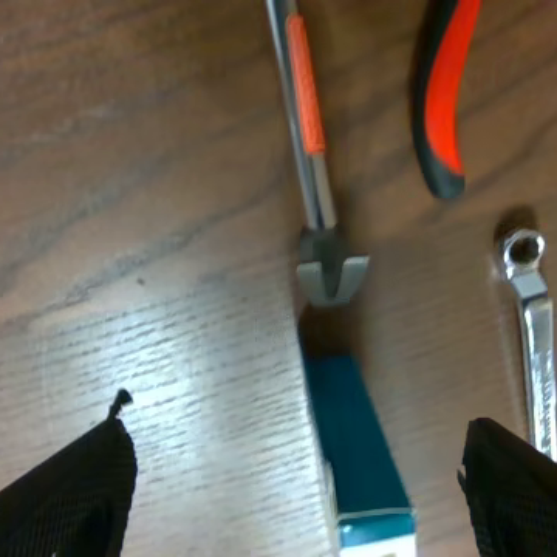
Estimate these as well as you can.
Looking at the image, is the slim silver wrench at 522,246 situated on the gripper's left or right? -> I'm going with right.
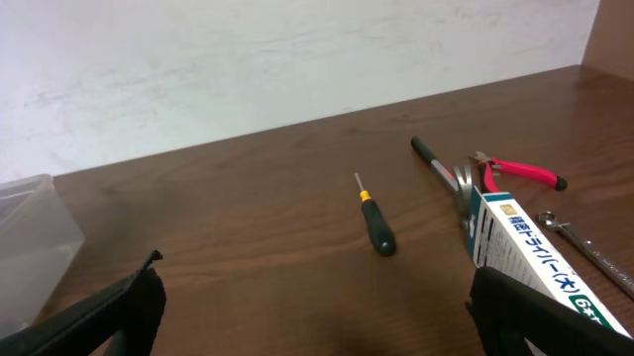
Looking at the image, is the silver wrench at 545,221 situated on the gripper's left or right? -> I'm going with right.
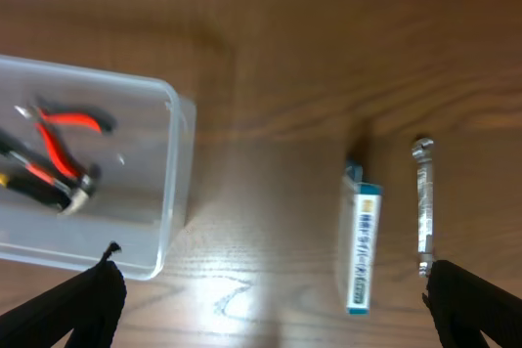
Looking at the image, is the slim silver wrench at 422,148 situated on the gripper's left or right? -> I'm going with right.
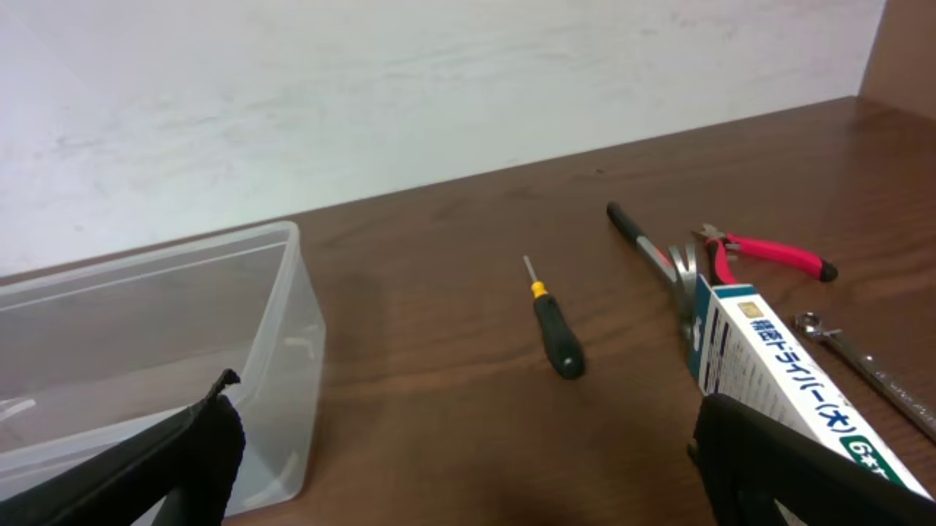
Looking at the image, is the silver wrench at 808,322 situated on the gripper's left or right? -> I'm going with right.
